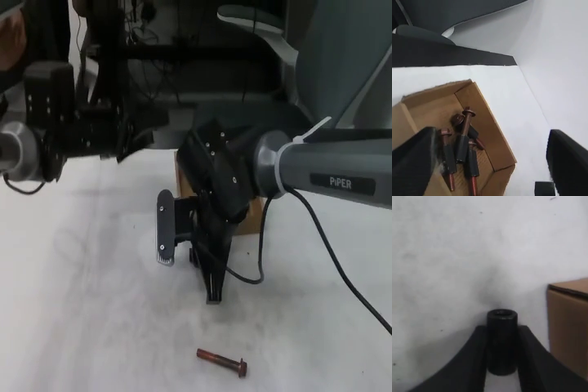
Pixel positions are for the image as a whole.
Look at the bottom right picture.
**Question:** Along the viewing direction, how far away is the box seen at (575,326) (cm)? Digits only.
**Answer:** 11.0

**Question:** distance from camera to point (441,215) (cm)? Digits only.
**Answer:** 10.5

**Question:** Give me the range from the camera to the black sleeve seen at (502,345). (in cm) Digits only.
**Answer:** 10.8

